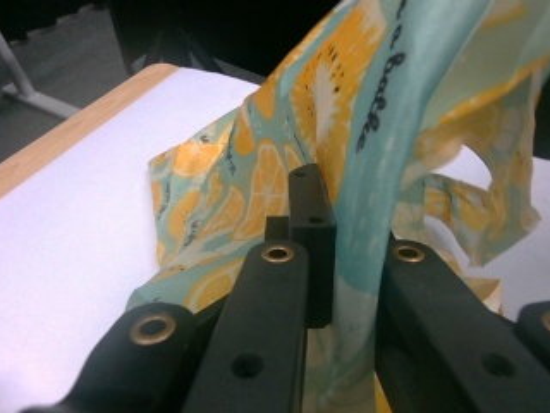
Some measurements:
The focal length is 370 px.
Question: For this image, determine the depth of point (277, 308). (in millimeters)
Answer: 62 millimeters

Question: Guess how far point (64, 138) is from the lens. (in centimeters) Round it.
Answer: 46 centimeters

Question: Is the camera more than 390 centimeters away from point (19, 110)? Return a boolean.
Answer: false

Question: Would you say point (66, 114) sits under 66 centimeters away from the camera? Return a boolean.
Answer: false

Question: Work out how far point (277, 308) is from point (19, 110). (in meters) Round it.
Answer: 1.96 meters

